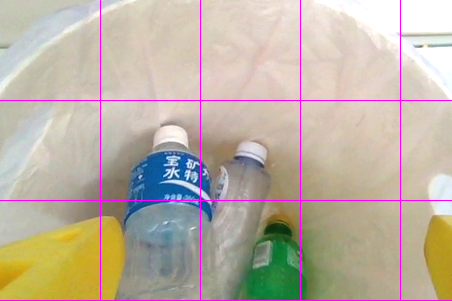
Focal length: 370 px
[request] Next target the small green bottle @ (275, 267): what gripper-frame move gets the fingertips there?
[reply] right 4 mm, down 223 mm and forward 174 mm
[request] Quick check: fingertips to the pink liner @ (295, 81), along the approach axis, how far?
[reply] about 194 mm
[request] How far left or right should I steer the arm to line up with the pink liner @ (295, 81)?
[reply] right 19 mm
